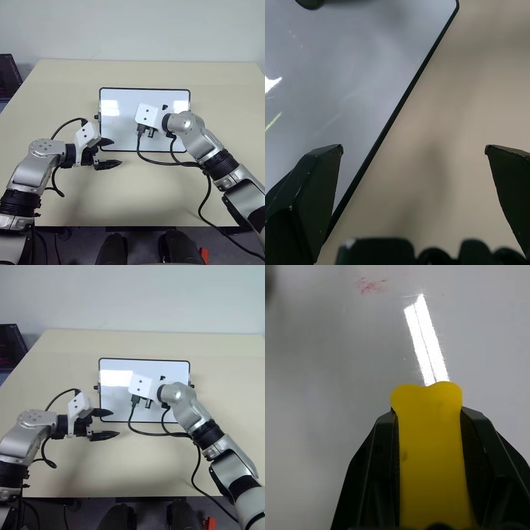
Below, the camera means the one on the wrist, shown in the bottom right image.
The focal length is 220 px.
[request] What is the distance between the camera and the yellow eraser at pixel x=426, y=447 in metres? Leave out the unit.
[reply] 0.083
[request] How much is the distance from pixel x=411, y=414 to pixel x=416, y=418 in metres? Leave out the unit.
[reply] 0.003
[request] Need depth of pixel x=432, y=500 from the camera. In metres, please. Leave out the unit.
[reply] 0.076
